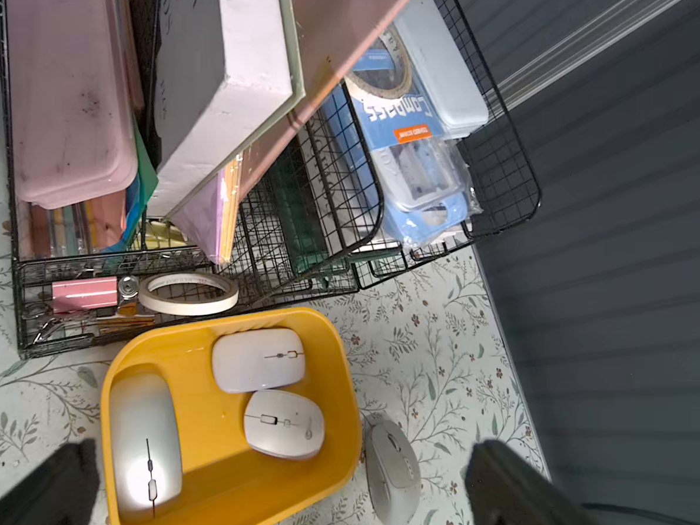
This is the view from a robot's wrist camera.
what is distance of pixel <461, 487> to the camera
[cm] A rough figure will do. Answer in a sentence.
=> The distance from the camera to pixel <461, 487> is 59 centimetres.
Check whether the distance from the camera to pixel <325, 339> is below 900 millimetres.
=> yes
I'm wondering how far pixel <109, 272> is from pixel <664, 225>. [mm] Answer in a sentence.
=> distance from pixel <664, 225> to pixel <109, 272> is roughly 722 millimetres
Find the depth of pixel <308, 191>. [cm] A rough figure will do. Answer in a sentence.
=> Relative to the camera, pixel <308, 191> sits at a depth of 35 centimetres.
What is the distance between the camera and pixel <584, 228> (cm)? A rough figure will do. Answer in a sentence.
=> Pixel <584, 228> sits 72 centimetres from the camera.
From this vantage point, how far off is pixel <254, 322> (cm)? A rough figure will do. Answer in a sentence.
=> From where the picture was taken, pixel <254, 322> is about 38 centimetres away.
